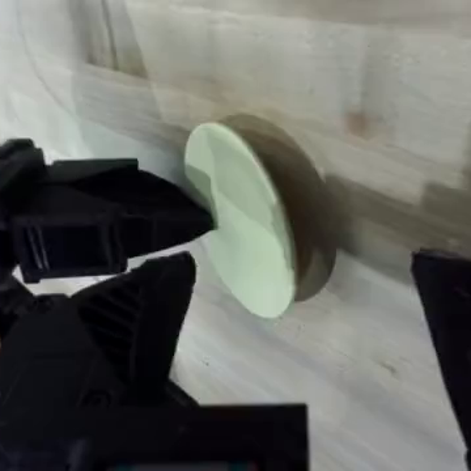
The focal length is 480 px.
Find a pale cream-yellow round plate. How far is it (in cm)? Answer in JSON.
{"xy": [249, 244], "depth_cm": 27.3}
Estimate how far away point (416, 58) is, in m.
0.18
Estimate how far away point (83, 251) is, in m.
0.26
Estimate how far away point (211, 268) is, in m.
0.34
